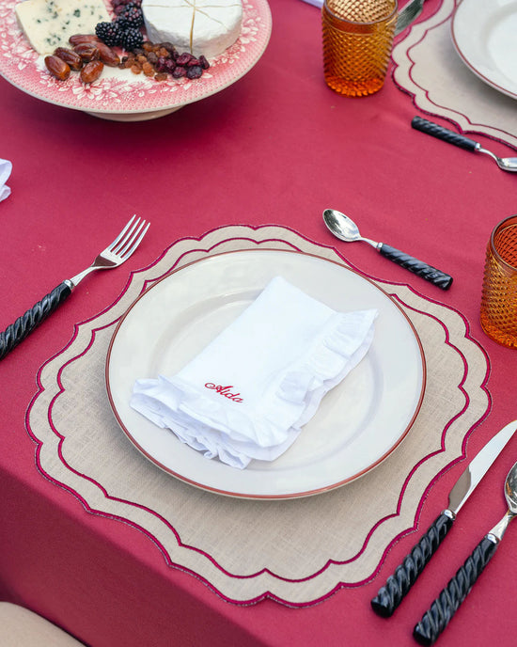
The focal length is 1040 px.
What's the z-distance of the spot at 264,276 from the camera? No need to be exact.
I'd estimate 0.97 m.
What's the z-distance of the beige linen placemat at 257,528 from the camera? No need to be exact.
I'd estimate 0.83 m.
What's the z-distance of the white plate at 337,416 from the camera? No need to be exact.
I'd estimate 0.87 m.
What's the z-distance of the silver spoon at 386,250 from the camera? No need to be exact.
I'd estimate 1.03 m.
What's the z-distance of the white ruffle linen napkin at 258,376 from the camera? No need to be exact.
I'd estimate 0.88 m.
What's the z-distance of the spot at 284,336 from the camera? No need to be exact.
I'd estimate 0.91 m.
